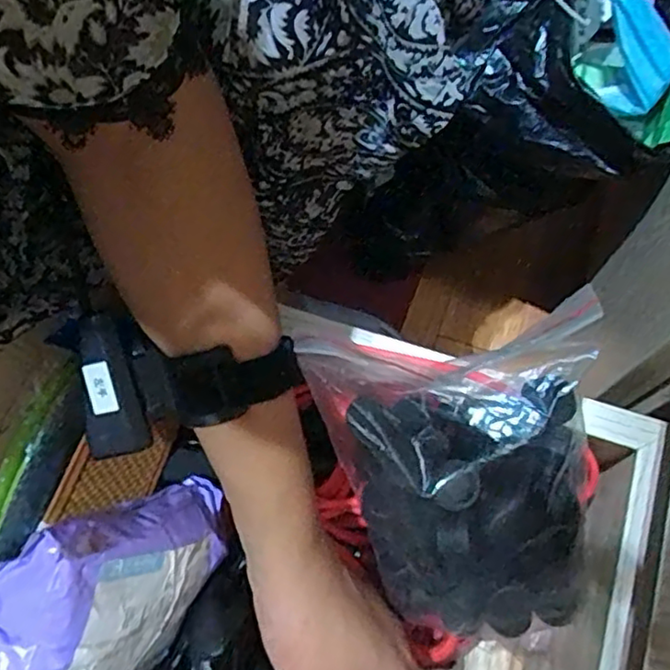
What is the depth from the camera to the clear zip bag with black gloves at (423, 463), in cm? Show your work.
Edge pixels: (566, 302), (564, 625)
Physical span parallel to the image plane ≈ 16.0 cm
Span in pixels = √((566 − 564)² + (625 − 302)²) = 323 px
Focal length ≈ 640 px
Depth = focal length × physical span ÷ span in pixels = 640 × 16.0 ÷ 323 = 31.7 cm
